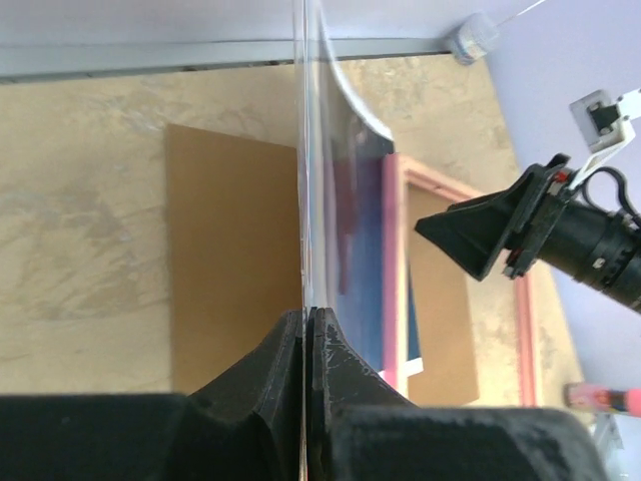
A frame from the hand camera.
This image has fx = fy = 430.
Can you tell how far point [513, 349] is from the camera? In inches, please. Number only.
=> 25.4
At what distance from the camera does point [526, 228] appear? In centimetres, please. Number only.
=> 33.2
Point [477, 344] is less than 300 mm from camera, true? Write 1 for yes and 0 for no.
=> 0
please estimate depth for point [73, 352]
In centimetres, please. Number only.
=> 29.7
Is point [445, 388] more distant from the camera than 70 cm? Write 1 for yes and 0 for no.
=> 0
